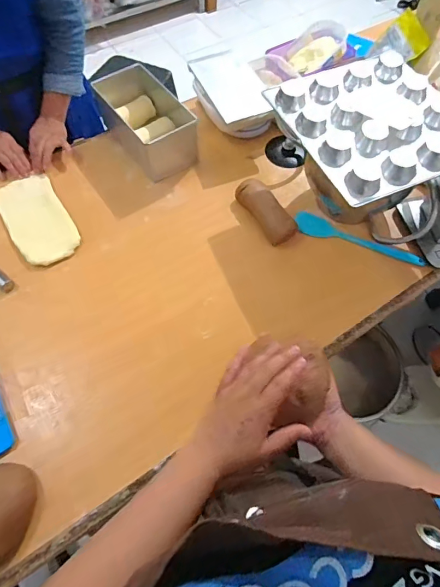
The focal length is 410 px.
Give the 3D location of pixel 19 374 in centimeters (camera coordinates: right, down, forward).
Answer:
(-32.5, 12.7, 69.7)

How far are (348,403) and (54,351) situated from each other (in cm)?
106.9

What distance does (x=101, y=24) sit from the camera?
6.728 feet

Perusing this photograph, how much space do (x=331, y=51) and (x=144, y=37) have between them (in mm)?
1683

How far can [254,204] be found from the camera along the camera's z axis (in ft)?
2.707

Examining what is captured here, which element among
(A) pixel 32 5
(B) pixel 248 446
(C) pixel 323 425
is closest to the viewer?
(B) pixel 248 446

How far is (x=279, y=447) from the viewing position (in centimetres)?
43.7

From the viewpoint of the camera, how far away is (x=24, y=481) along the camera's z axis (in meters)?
0.626

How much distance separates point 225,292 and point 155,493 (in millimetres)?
401

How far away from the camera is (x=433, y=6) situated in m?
0.798

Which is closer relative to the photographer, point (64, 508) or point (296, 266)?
point (64, 508)

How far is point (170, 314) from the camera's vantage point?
757mm

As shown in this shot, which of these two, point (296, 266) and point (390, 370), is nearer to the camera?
point (296, 266)

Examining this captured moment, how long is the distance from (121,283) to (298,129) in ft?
1.414

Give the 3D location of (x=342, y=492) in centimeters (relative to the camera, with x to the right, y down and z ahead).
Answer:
(8.9, 14.0, 30.5)

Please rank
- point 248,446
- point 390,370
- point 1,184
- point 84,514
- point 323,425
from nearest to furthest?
point 248,446 < point 323,425 < point 84,514 < point 1,184 < point 390,370

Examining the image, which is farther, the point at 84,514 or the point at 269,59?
the point at 269,59

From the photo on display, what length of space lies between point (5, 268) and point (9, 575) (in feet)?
1.555

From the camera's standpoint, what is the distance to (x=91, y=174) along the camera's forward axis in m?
0.893

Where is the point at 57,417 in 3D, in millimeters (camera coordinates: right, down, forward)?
(-254, 190, 678)

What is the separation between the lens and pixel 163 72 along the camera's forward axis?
142.7 cm

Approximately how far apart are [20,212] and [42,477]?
50.5 centimetres

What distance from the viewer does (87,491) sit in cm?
64.6
